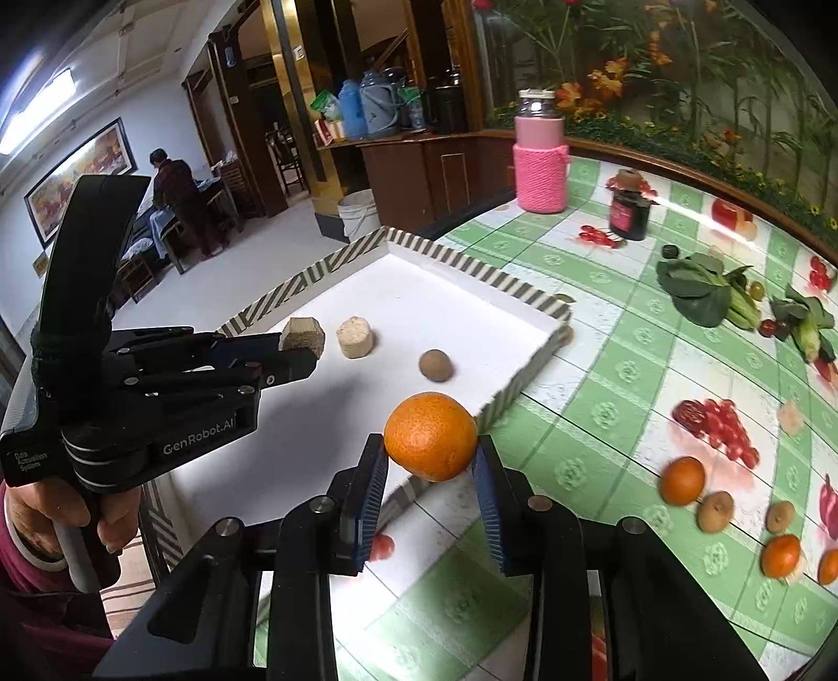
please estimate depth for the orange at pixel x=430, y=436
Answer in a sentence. The orange at pixel x=430, y=436 sits about 10.3cm away.
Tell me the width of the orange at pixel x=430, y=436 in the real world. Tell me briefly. Somewhere near 3.2cm.
